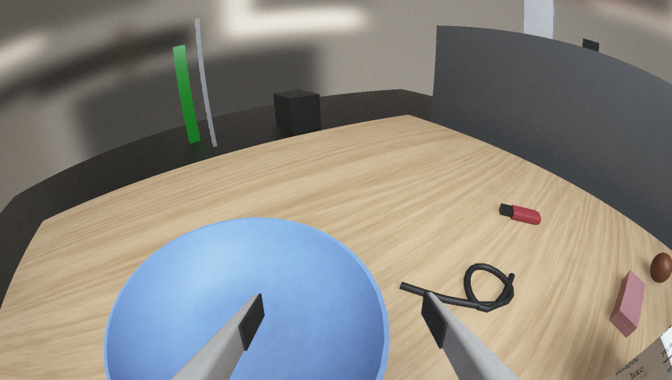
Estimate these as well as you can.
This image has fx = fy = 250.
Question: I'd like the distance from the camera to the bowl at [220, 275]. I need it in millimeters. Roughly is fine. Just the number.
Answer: 181

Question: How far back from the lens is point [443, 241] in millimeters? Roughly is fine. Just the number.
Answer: 227

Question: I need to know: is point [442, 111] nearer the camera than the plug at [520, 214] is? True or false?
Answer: false

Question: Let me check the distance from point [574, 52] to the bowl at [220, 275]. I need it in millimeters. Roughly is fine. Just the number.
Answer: 715

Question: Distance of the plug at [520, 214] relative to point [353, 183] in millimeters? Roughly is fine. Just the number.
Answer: 219

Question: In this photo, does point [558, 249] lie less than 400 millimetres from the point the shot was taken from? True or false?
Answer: true

